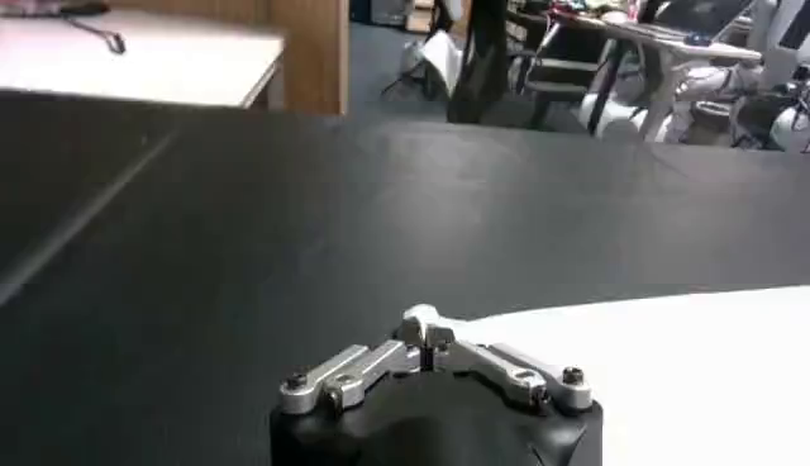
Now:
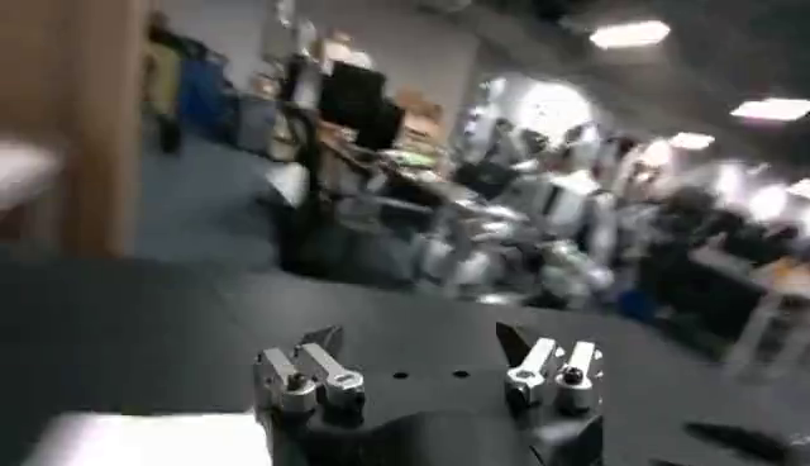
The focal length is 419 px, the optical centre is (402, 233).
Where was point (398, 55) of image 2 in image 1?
out of view
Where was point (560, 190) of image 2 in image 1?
out of view
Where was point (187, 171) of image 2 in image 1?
hidden
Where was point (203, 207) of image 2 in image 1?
[358, 88]
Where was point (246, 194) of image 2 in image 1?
[394, 70]
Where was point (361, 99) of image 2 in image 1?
out of view
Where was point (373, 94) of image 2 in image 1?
out of view
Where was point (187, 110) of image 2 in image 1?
out of view
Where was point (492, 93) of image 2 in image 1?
out of view
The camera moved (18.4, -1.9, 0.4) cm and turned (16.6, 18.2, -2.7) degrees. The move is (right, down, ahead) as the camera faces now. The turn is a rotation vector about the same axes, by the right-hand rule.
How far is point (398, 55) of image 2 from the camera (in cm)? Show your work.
Match in image 1: out of view, so can't triangulate
Depth ≈ 624.1 cm
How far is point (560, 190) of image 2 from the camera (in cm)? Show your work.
Match in image 1: out of view, so can't triangulate
Depth ≈ 201.4 cm
